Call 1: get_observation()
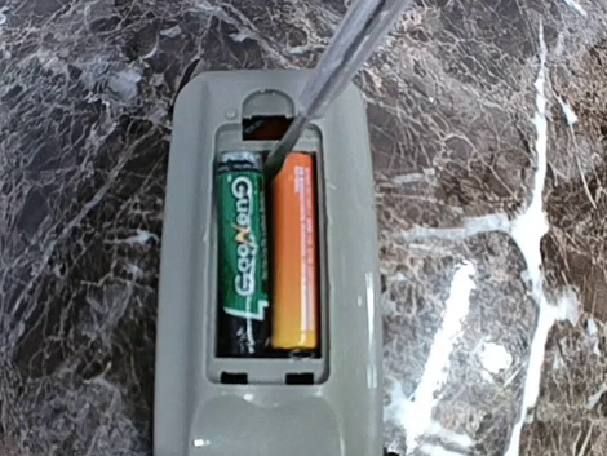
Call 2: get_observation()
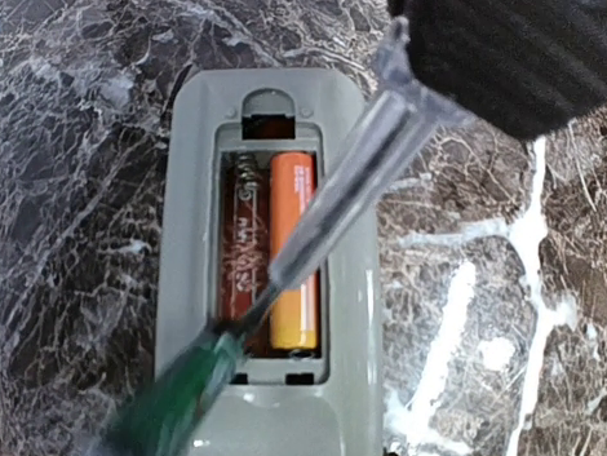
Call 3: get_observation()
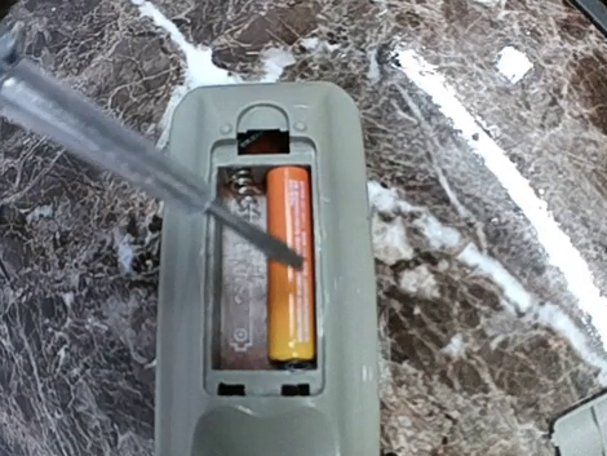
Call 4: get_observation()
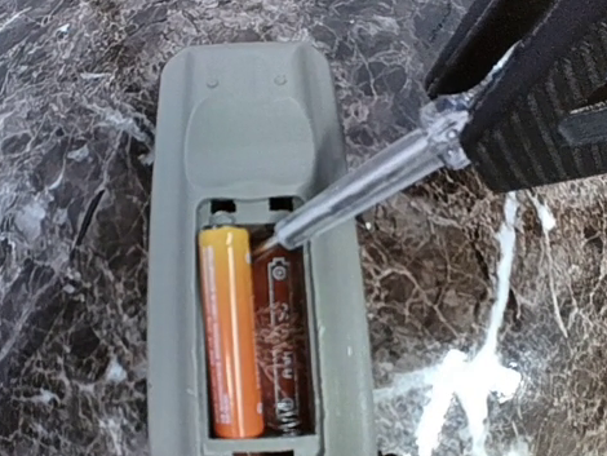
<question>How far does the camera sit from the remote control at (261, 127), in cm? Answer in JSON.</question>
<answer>{"value_cm": 10.5}</answer>
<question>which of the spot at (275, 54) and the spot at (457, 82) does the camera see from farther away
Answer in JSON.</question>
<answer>{"value": "spot at (275, 54)"}</answer>
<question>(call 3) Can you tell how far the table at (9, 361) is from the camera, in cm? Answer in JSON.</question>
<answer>{"value_cm": 14.8}</answer>
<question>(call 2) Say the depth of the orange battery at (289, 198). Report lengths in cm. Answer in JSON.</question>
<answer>{"value_cm": 9.5}</answer>
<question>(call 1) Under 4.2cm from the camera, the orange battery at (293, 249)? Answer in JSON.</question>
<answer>{"value": false}</answer>
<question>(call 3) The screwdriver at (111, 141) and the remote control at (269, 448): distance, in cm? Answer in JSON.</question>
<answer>{"value_cm": 6.1}</answer>
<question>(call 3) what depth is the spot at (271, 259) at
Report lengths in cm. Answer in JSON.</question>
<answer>{"value_cm": 9.1}</answer>
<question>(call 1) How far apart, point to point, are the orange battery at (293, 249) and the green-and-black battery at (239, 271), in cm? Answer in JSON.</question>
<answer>{"value_cm": 1.2}</answer>
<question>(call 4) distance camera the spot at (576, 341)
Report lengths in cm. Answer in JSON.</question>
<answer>{"value_cm": 11.5}</answer>
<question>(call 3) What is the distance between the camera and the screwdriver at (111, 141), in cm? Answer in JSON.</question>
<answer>{"value_cm": 5.5}</answer>
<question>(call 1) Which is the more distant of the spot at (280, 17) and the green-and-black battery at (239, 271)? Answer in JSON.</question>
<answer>{"value": "spot at (280, 17)"}</answer>
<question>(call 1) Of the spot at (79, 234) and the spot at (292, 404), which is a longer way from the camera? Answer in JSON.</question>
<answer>{"value": "spot at (79, 234)"}</answer>
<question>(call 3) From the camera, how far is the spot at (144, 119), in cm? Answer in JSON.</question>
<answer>{"value_cm": 14.5}</answer>
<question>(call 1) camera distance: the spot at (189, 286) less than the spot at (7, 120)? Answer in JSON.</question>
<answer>{"value": true}</answer>
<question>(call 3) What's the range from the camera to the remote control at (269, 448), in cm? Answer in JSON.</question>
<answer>{"value_cm": 7.6}</answer>
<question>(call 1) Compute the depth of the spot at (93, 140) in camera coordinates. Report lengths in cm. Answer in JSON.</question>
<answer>{"value_cm": 11.6}</answer>
